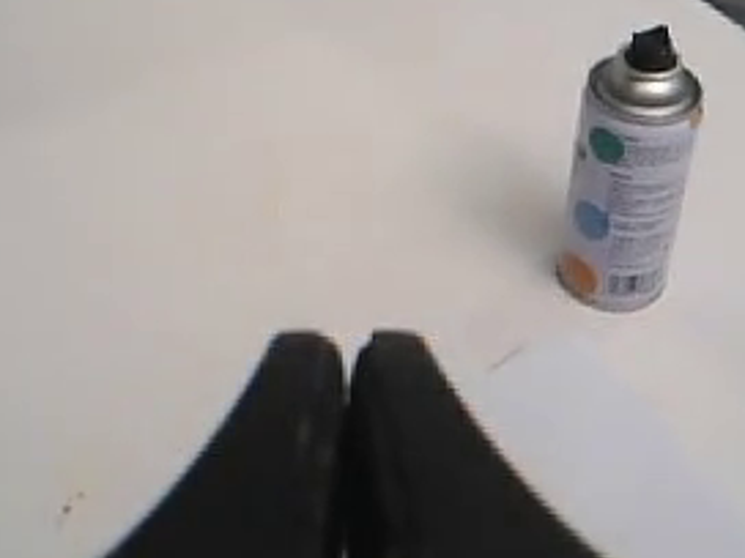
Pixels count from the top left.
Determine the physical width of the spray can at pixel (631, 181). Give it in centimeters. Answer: Roughly 5.7 centimeters
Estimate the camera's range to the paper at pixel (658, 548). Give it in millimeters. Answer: Roughly 631 millimeters
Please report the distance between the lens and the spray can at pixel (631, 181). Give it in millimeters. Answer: Roughly 694 millimeters
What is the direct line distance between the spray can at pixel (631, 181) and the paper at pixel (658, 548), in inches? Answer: Roughly 7.1 inches
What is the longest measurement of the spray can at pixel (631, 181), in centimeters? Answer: Roughly 16.4 centimeters
